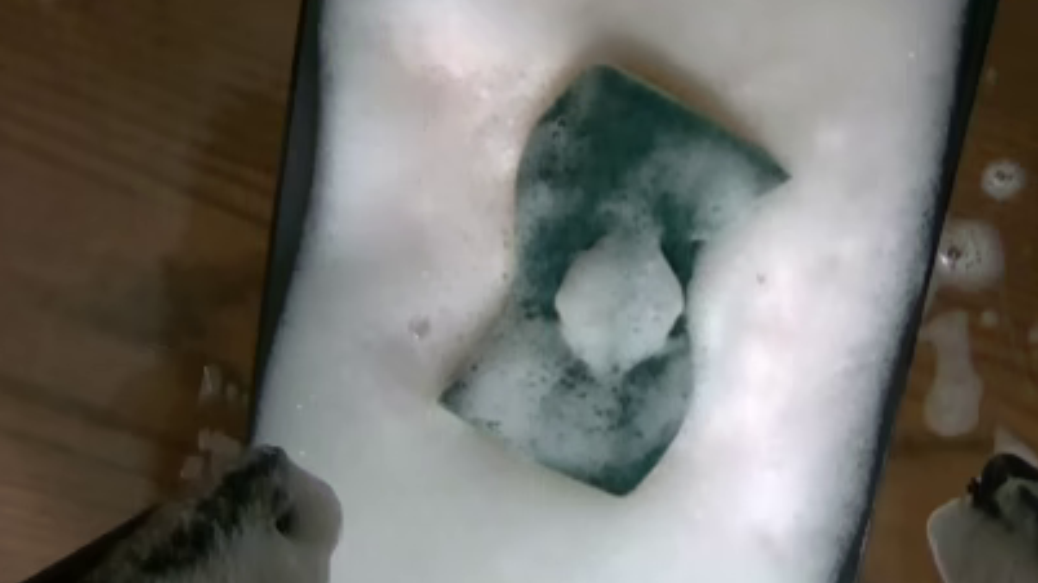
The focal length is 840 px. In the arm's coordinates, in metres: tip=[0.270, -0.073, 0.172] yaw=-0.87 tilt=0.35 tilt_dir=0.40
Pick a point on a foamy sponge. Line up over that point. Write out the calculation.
Foamy sponge: pixel (641, 176)
Spot straight below the gripper: (577, 252)
Offset right in the picture ≈ 0.019 m
Offset up in the picture ≈ 0.022 m
Picture right, in the arm's axes = (cos(yaw), sin(yaw)) = (cos(-0.87), sin(-0.87)) = (0.645, -0.764)
Picture up, in the arm's axes = (-sin(yaw), cos(yaw)) = (0.764, 0.645)
Move = offset right × picture right + offset up × picture up = 0.019 × (0.645, -0.764) + 0.022 × (0.764, 0.645) = (0.029, 0.000) m
Target = tip + move = (0.270, -0.073) + (0.029, 0.000) = (0.299, -0.073) m
Distance to move = √(0.029² + 0.000²) = 0.029 m
Already lined up (within 0.02 m)? 0.029 ≥ 0.02, so no
